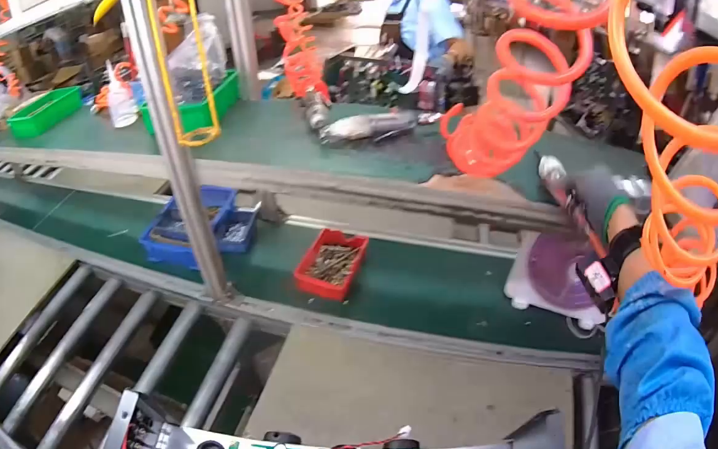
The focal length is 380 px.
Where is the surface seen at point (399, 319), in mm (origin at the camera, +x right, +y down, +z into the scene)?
(175, 387, 1525)

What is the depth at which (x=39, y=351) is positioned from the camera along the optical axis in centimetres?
78.9

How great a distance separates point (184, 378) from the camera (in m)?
1.14

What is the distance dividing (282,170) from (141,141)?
1.581 feet

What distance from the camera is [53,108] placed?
877 mm

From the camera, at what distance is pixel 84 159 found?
31.71 inches

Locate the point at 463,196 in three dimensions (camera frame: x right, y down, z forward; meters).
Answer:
(0.178, -0.045, 0.616)

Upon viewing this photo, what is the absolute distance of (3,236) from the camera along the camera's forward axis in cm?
99.2

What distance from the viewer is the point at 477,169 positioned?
0.48m

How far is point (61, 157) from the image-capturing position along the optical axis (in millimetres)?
804

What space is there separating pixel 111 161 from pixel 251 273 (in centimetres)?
50.1

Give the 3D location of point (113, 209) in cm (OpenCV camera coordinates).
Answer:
(-105.6, -6.3, 138.5)

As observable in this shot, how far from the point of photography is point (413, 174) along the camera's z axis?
2.085 feet

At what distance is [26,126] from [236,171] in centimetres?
86.5

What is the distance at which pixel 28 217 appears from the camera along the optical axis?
1153mm
